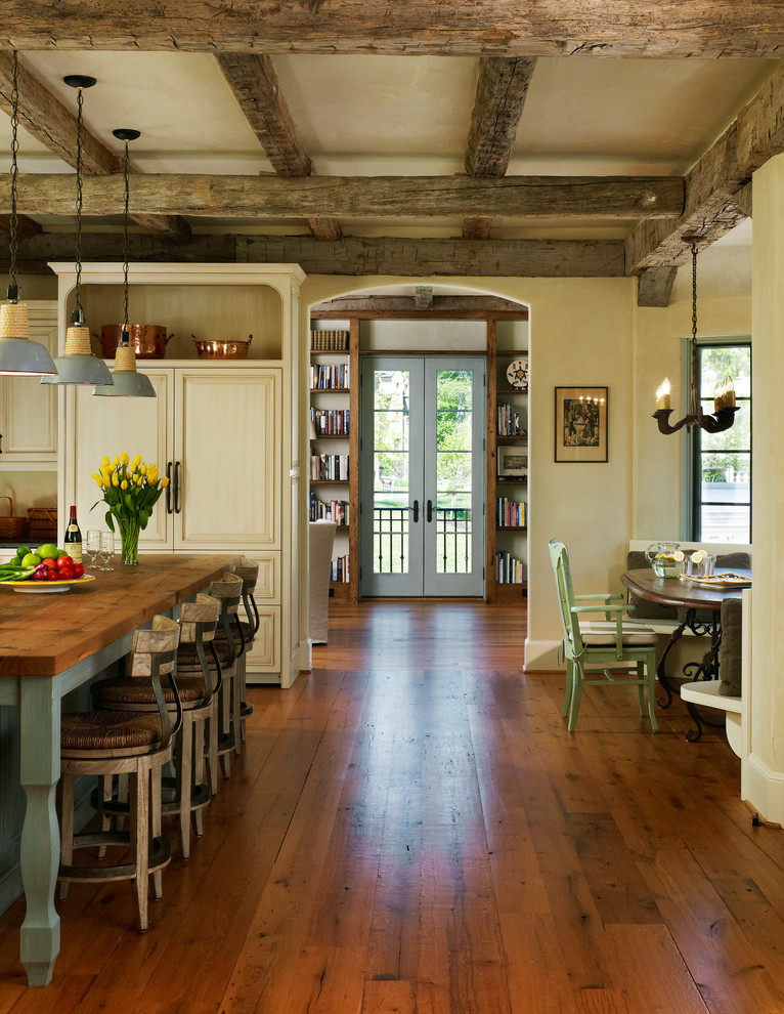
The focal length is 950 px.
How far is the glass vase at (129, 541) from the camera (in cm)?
471.1
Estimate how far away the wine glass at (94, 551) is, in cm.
460.5
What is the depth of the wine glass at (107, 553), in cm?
453.5
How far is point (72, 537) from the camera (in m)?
4.320
